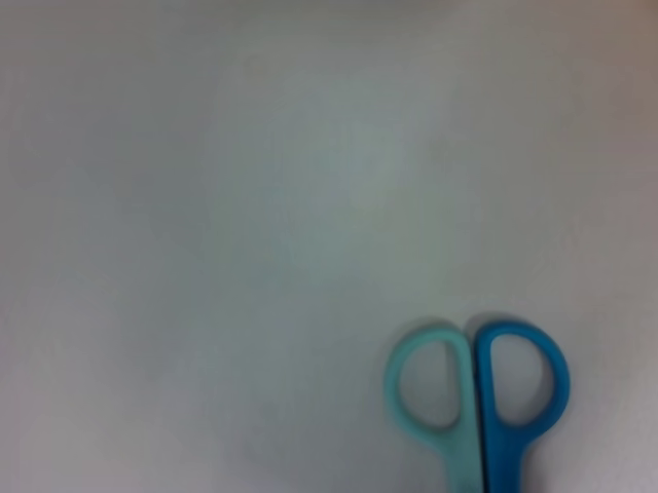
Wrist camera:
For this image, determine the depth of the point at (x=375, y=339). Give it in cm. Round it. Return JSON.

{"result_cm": 19}

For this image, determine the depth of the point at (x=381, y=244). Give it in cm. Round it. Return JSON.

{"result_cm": 19}

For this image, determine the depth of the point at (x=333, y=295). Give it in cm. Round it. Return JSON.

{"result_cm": 19}

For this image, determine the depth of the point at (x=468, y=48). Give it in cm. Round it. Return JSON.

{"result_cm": 19}

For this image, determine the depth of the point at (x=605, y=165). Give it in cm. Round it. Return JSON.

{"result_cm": 19}

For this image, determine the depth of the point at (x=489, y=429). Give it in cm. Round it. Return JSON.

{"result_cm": 18}

